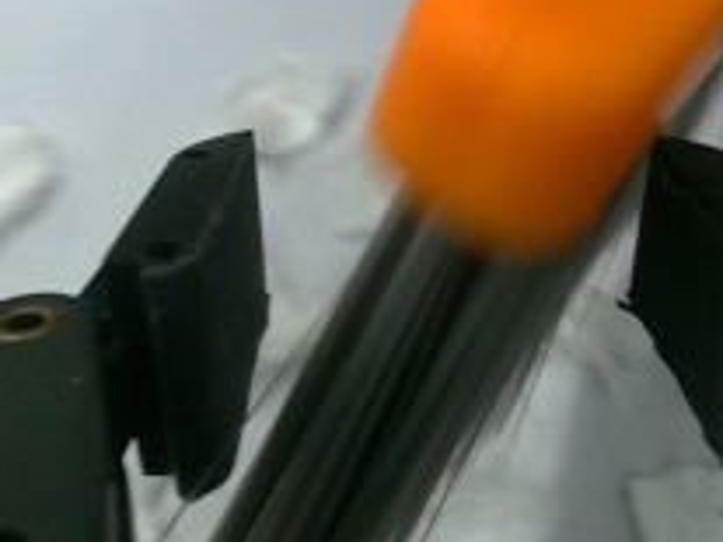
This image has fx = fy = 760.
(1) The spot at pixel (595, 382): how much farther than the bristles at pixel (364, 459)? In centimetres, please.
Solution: Just about 9.5 cm.
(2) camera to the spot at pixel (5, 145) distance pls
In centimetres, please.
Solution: That's 29.0 cm.
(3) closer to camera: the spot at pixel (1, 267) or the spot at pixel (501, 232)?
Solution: Should be the spot at pixel (501, 232).
